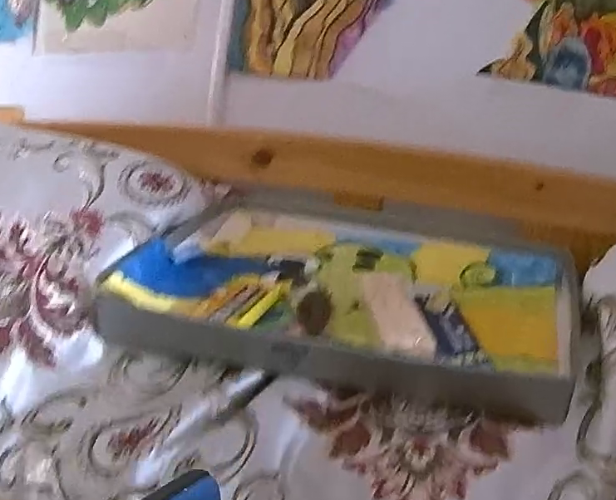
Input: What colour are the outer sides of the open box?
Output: The outer sides of the box are grey.
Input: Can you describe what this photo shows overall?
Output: A shallow open box holding several small items sits on patterned fabric, in front of a wooden rail. Behind the rail is a pale wall with colourful pictures on it. The image is rather blurry.
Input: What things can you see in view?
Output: I can see an open box with assorted small items in it, patterned fabric, a wooden rail, colourful pictures on the wall, and part of a blue and black object at the bottom edge.
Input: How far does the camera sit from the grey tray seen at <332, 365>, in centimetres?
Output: 39.9
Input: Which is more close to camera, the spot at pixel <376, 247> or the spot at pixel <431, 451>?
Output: spot at pixel <431, 451>
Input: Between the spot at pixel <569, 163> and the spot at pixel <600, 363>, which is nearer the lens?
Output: spot at pixel <600, 363>
